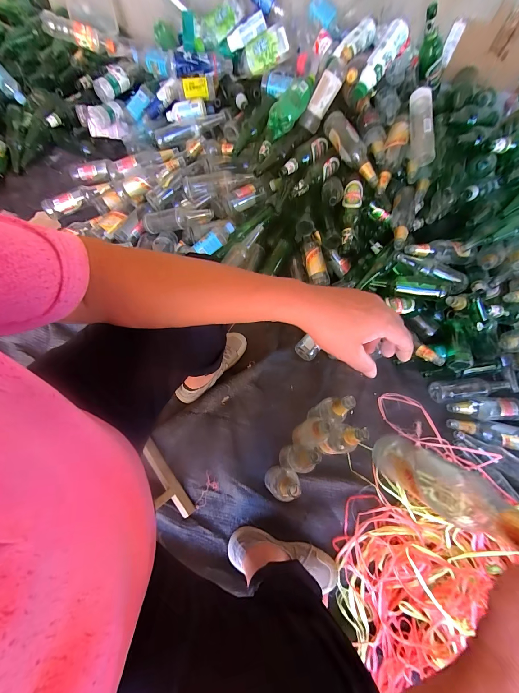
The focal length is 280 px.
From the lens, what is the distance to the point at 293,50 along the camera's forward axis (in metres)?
0.958

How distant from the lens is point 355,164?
85.6 cm

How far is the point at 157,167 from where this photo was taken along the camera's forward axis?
95.8cm

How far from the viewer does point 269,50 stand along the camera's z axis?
94.1 centimetres

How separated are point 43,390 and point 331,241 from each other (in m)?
0.868

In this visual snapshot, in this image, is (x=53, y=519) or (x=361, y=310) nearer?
(x=53, y=519)

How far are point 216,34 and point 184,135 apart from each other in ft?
1.057

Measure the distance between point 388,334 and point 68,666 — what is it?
37.6cm

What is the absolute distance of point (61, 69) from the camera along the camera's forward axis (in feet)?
3.556

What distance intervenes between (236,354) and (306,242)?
45.7cm

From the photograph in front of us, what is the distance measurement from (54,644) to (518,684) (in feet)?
1.046

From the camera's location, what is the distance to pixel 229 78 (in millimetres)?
1015

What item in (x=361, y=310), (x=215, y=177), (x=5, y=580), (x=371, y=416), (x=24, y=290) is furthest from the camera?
(x=215, y=177)

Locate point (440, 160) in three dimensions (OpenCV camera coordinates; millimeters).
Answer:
(542, -554, 822)

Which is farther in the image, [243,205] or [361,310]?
[243,205]

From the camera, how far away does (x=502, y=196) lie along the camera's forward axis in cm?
85.5

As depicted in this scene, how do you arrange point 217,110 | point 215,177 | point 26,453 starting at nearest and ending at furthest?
point 26,453 → point 215,177 → point 217,110

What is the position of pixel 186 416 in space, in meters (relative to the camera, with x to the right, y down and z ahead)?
(-0.206, 0.198, 0.779)

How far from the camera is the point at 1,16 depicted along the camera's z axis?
1.048m

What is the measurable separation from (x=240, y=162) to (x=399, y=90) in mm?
575

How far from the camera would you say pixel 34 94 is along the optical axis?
1.067 m

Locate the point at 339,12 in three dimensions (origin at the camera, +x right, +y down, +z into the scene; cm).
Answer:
(26.2, -108.5, 89.5)

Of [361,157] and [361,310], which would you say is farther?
[361,157]
